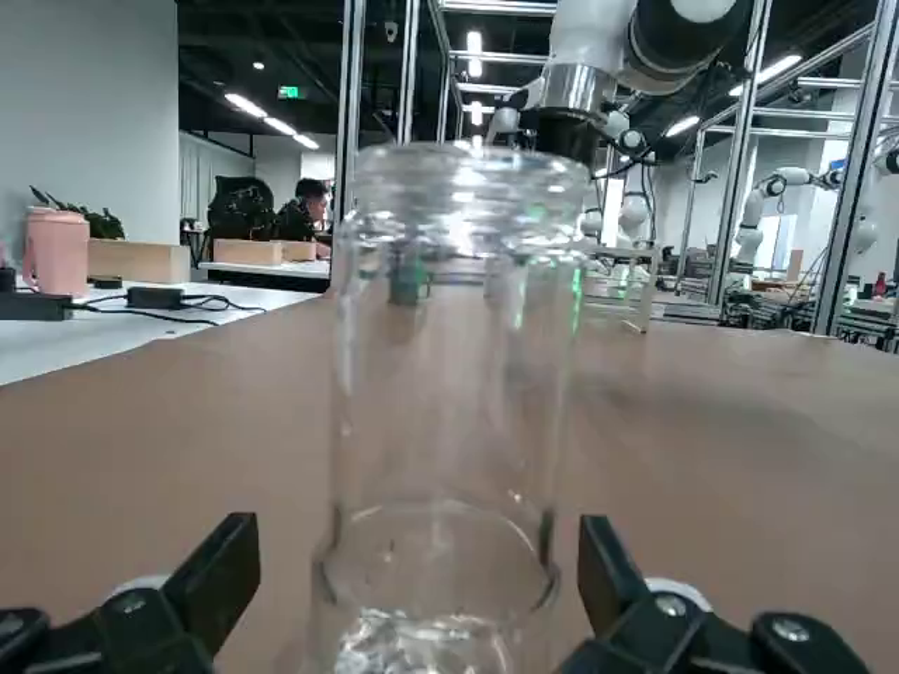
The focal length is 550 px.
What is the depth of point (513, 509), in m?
0.11
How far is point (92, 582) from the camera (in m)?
0.21
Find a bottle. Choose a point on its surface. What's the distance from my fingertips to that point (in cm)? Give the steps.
Where the fingertips would meet: pixel (423, 521), depth: about 15.6 cm
Bottle: pixel (457, 270), depth: about 9.5 cm
Forward = object depth - fingertip depth = 9.5 - 15.6 = -6.1 cm
Right of the fingertips: about 0.9 cm
Down from the fingertips: about -6.4 cm
Straight-line distance = sqrt(forward^2 + right^2 + down^2) = sqrt((-6.1)^2 + 0.9^2 + (-6.4)^2) = 8.9 cm
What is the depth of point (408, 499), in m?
0.10
